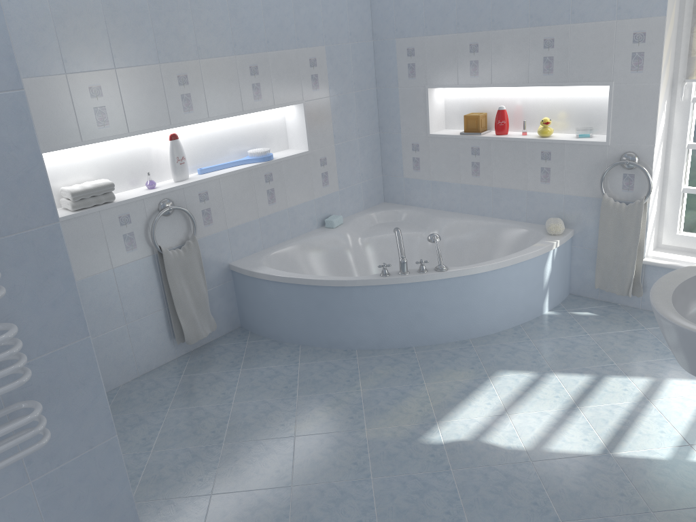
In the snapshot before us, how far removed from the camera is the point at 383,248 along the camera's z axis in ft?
14.2

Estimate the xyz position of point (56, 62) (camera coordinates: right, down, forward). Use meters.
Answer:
(-1.37, -0.93, 2.83)

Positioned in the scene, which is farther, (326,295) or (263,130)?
(263,130)

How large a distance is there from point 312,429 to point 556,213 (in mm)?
2119

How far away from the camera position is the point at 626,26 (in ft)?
10.6

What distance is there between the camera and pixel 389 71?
173 inches

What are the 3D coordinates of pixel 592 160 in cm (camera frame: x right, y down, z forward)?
(146, -60, 360)

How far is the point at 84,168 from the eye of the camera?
3208 mm

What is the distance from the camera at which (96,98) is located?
3.00 m

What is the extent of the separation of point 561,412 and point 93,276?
95.5 inches

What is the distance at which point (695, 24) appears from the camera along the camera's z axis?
3174mm

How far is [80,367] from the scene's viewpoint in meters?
1.68

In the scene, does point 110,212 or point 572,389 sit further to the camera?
point 110,212

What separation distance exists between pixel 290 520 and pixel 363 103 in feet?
10.00

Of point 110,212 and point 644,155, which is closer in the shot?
point 110,212

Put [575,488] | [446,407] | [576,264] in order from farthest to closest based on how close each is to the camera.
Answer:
[576,264]
[446,407]
[575,488]

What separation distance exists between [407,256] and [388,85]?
1271 mm

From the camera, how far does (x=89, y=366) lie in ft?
5.56

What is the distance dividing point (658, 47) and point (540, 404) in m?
1.96

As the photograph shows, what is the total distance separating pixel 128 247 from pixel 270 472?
147cm

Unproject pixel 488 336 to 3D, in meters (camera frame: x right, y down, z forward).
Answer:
(0.82, 0.44, 3.53)

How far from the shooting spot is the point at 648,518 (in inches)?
85.4

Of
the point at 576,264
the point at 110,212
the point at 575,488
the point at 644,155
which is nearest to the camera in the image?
the point at 575,488
